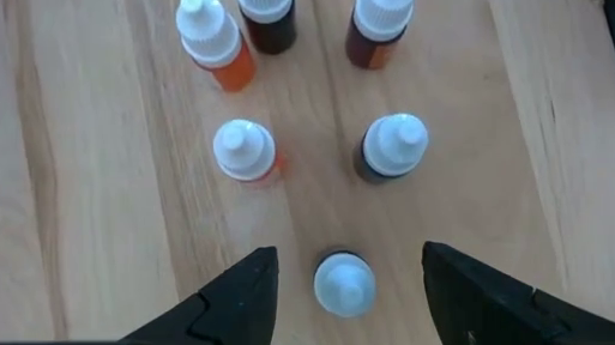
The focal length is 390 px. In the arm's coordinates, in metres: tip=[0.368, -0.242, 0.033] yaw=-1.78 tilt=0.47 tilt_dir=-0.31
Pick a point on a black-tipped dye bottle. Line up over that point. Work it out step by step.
Black-tipped dye bottle: pixel (276, 1)
Going straight down, the gripper lands at: (337, 249)
Offset right in the image ≈ -0.021 m
Offset up in the image ≈ 0.074 m
Image right, in the arm's axes = (cos(yaw), sin(yaw)) = (cos(-1.78), sin(-1.78)) = (-0.208, -0.978)
Image up, in the arm's axes = (-sin(yaw), cos(yaw)) = (0.978, -0.208)
Move = offset right · image right + offset up · image up = -0.021 · (-0.208, -0.978) + 0.074 · (0.978, -0.208) = (0.077, 0.005) m
New position = tip + move = (0.368, -0.242) + (0.077, 0.005) = (0.445, -0.237) m
Distance to move = √(0.077² + 0.005²) = 0.077 m
Lined up before moving (within 0.02 m)? 0.077 ≥ 0.02, so no
